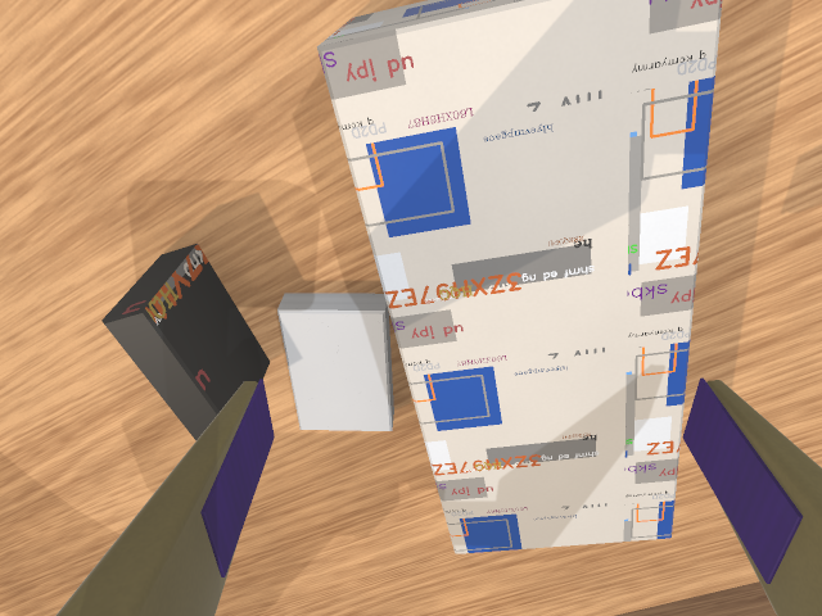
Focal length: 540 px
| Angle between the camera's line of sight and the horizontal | 56 degrees |
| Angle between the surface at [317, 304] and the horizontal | 88 degrees |
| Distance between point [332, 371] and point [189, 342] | 4.8 centimetres |
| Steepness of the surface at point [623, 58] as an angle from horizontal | 0 degrees |
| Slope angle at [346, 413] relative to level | 0 degrees |
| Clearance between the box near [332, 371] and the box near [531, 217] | 1.0 centimetres |
